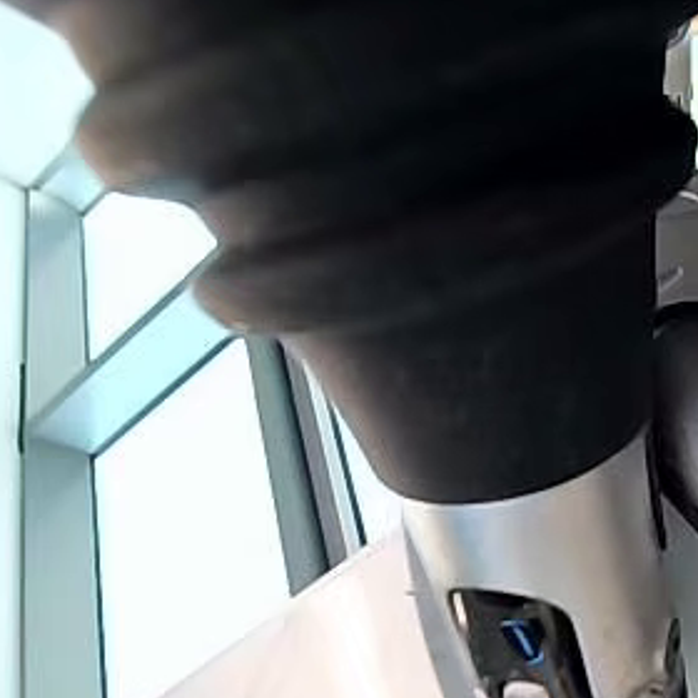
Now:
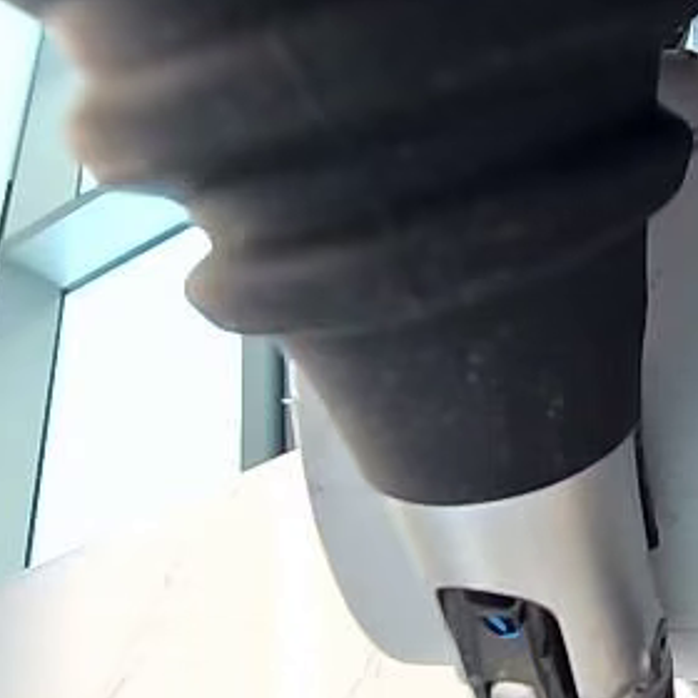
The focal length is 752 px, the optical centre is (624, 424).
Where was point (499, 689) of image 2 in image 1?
on the gripper
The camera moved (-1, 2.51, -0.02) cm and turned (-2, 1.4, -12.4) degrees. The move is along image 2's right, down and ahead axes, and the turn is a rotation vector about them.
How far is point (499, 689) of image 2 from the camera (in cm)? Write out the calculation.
Match in image 1: it moves with the camera, so can't triangulate
Depth ≈ 7.4 cm
